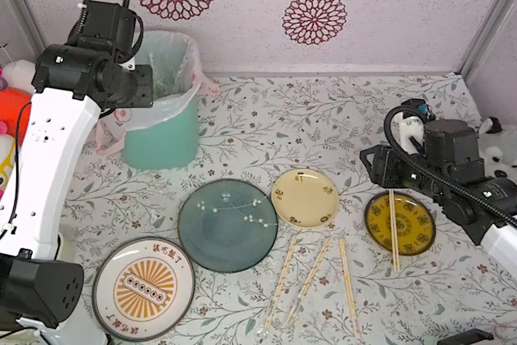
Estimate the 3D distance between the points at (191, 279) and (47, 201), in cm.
47.6
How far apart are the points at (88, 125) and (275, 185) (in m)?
0.577
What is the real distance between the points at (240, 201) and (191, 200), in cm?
10.9
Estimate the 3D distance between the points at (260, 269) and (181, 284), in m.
0.162
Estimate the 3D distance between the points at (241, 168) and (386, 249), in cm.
36.7
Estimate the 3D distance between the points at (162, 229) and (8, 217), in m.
0.535
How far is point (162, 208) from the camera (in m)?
0.979
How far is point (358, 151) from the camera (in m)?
1.078
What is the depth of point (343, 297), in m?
0.854
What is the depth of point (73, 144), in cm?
48.5
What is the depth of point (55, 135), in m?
0.466
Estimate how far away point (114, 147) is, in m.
0.915
